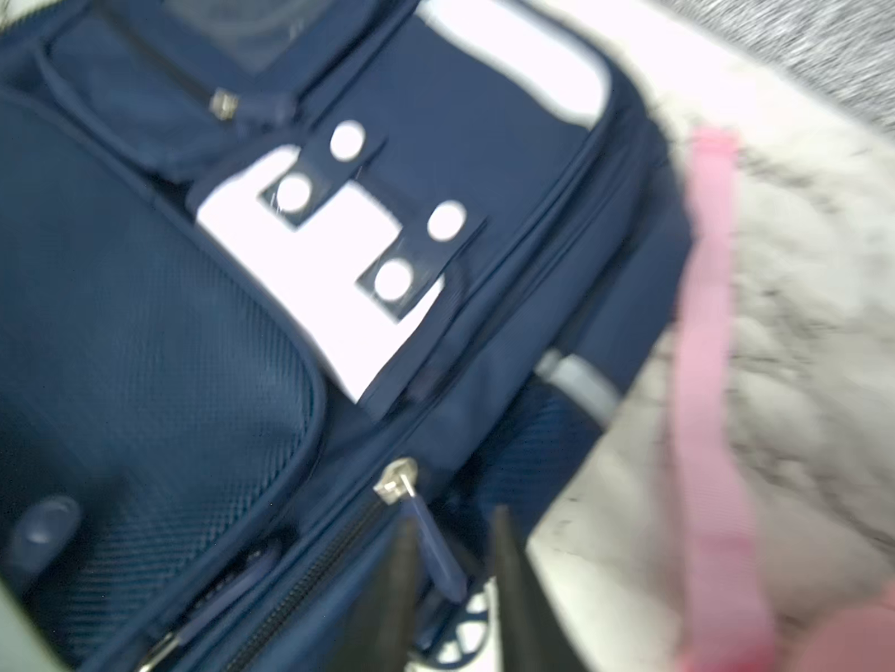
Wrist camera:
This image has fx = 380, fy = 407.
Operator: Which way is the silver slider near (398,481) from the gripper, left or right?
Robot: For the silver slider near (398,481), it's left.
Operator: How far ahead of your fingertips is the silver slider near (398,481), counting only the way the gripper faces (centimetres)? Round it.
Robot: Approx. 3 centimetres.
